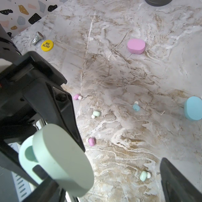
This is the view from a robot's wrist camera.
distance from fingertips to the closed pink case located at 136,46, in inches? 14.0
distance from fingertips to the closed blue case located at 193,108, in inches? 11.2
